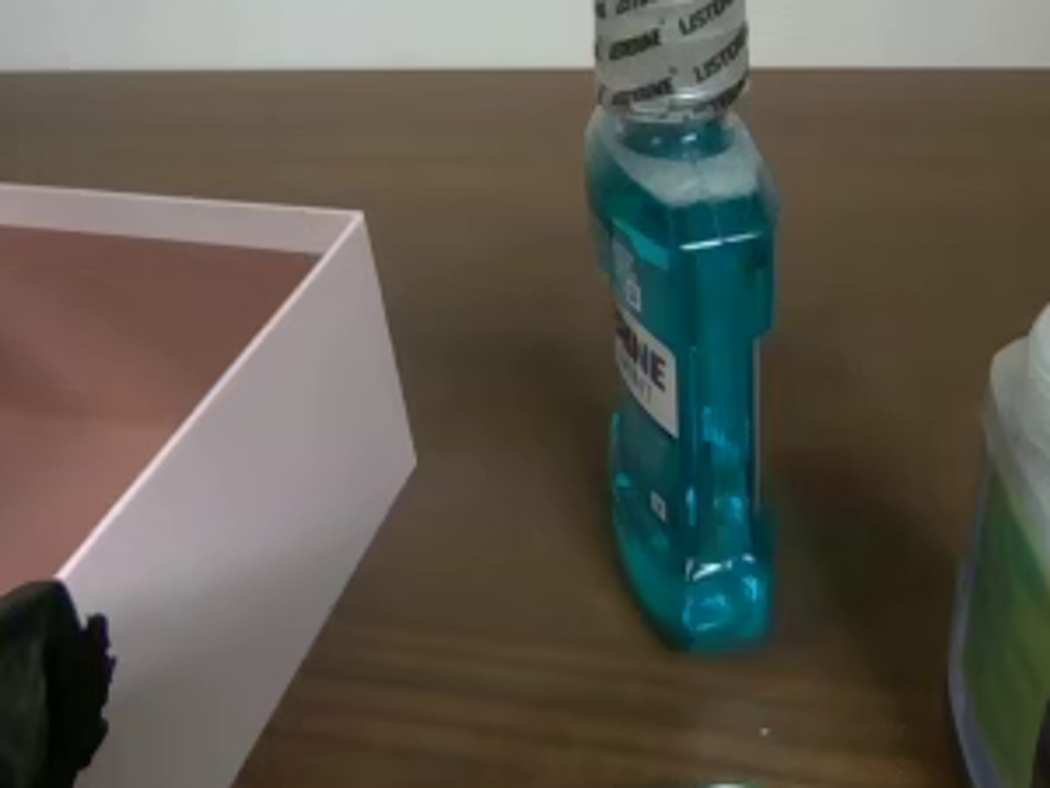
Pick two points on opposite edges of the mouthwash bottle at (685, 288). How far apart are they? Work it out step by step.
True size ≈ 3.5 cm
Endpoints: (613, 294), (770, 282)
Apparent size = √((770 - 613)² + (294 - 282)²) = 157 px
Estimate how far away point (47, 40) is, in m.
0.683
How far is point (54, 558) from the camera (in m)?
0.329
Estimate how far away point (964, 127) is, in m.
0.549
